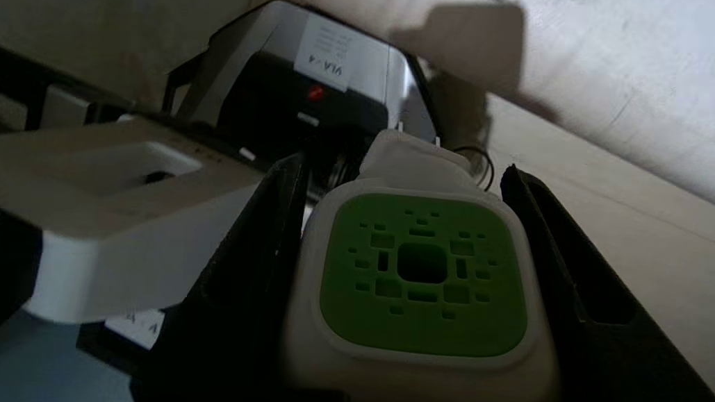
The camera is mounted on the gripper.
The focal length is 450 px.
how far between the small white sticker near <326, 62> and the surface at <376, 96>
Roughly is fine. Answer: 100 mm
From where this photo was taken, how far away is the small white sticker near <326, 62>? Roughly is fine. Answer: 735 mm
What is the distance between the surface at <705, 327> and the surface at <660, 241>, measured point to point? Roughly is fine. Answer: 200 mm
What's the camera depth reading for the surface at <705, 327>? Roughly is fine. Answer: 862 mm
